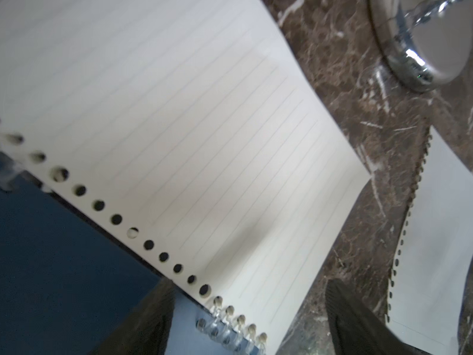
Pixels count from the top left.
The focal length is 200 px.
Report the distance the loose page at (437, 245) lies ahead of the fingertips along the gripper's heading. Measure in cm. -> Looks like 10.0 centimeters.
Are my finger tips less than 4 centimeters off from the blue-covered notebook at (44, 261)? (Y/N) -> N.
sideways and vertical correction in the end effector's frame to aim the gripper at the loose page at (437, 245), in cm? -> Shift 20.7 centimeters right and 7.4 centimeters down.
